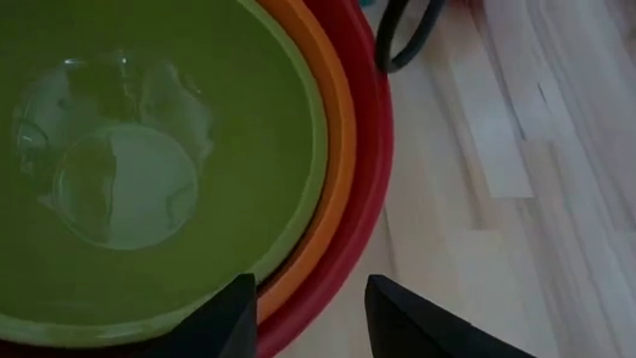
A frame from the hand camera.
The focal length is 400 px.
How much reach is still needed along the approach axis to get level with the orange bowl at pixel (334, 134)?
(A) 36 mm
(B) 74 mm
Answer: (B)
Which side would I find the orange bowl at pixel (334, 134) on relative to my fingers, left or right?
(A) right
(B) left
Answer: (A)
